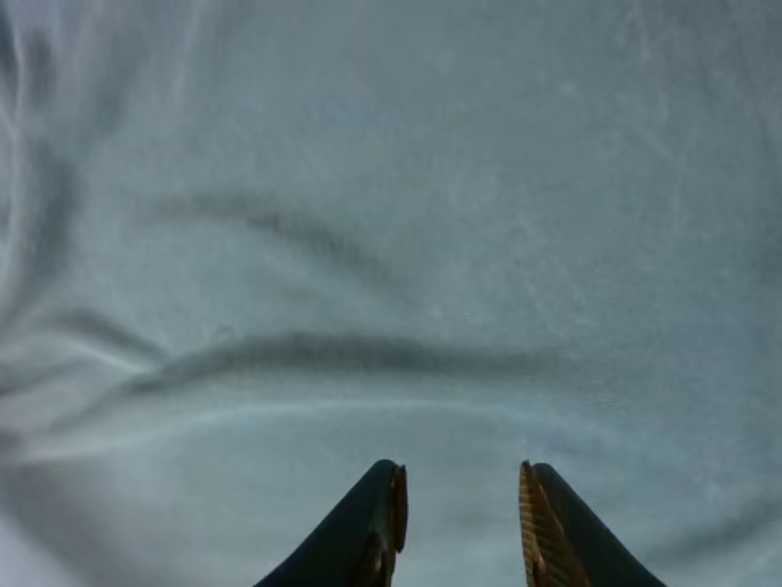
the fabric at (452,237) ahead of fingertips along the approach axis (millimeters): 117
lateral gap from the gripper to the fabric at (452,237) (millimeters): left 5
